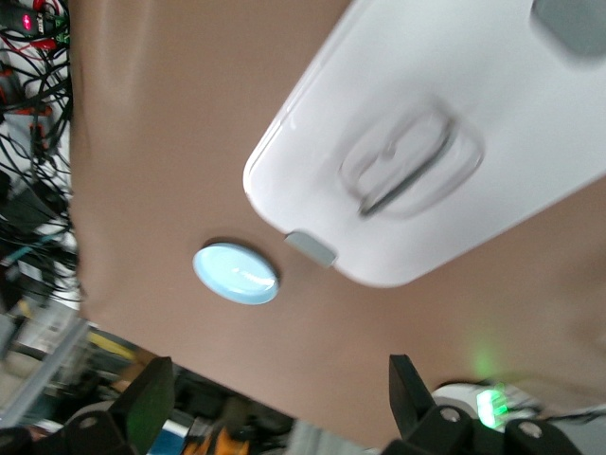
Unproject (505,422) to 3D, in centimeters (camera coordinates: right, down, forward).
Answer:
(41.3, 39.9, 74.9)

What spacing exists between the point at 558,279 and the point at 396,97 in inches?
17.89

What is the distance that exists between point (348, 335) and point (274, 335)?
8.29 inches

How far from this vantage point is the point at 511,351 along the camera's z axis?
71.4 cm

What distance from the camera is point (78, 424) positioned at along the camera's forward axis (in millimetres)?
101

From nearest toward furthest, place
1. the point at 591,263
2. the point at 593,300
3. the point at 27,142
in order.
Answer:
the point at 591,263 < the point at 593,300 < the point at 27,142

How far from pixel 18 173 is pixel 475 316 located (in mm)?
960

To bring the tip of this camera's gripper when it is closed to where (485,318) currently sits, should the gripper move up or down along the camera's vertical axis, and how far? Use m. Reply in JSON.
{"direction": "down", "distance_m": 0.106}

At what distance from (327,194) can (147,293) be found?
0.79 meters

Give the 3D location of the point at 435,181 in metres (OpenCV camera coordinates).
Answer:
(0.119, -0.044, 0.336)

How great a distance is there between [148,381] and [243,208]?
53.6cm

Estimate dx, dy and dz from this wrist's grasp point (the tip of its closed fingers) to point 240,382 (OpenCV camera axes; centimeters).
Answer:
(-20.9, 46.7, 109.0)

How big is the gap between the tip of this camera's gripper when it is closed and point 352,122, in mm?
227

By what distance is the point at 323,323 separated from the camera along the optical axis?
0.84 m

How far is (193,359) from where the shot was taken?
123.1cm

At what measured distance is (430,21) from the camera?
0.25m

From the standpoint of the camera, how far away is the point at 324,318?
82.0cm

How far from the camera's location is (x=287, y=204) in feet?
1.32

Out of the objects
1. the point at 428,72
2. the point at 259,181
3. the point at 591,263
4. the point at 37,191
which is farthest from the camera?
the point at 37,191

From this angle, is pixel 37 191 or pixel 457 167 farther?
pixel 37 191

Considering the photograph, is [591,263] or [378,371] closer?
[591,263]

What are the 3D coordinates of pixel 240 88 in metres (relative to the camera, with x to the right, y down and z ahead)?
(-0.088, -0.190, 0.496)

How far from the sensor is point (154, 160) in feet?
2.08

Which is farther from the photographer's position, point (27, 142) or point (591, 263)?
point (27, 142)

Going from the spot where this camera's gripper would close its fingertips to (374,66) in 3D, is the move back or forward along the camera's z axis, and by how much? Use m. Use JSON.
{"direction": "forward", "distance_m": 0.121}

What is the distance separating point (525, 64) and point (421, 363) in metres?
0.73

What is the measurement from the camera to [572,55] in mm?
241
